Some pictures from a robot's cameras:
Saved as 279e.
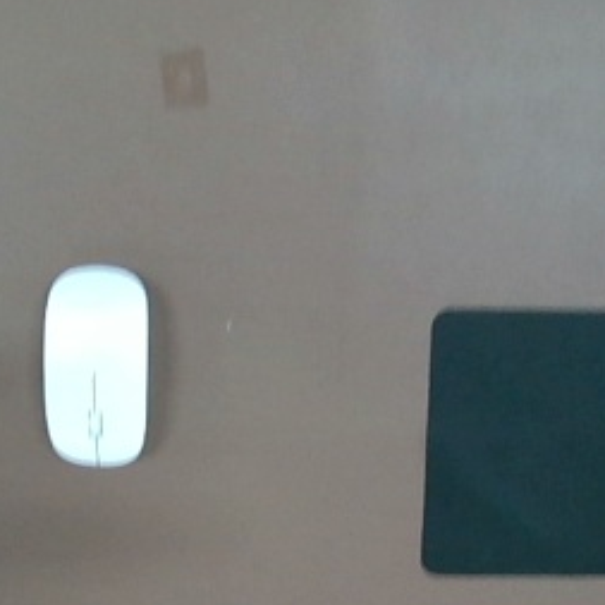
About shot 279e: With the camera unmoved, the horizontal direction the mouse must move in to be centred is right.
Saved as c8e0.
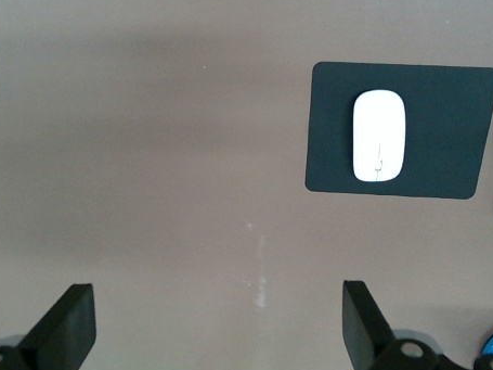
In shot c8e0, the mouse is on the right.
